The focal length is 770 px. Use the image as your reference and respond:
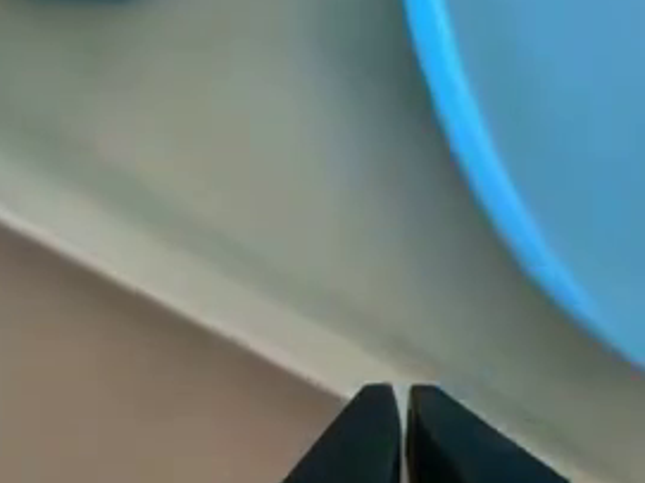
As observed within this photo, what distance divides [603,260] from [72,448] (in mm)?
153

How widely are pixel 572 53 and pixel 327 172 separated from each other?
0.082 metres

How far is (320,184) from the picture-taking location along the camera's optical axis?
0.193 metres

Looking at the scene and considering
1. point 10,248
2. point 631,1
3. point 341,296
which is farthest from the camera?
point 631,1

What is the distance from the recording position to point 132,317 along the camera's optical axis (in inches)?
6.81

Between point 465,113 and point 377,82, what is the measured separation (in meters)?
0.038

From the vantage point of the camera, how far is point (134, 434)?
17.4cm

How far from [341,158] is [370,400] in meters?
0.106

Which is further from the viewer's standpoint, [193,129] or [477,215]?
[477,215]

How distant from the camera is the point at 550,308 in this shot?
23.0cm

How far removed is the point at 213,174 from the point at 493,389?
4.00 inches

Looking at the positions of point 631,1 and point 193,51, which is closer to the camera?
point 193,51

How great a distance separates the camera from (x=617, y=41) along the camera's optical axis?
0.230 meters

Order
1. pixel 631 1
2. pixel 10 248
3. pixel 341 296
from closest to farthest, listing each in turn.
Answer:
pixel 10 248
pixel 341 296
pixel 631 1

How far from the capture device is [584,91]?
0.222m

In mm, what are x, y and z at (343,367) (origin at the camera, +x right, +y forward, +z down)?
(5, 183, 30)

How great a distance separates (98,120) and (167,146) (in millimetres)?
16

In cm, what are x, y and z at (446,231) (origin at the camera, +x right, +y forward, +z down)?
(3.4, 21.1, -0.2)

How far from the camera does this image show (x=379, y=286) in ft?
0.660

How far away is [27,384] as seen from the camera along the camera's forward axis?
0.536 feet

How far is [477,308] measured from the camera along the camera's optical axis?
21.6cm

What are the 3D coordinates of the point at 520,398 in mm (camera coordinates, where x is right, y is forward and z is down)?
(58, 223, 46)
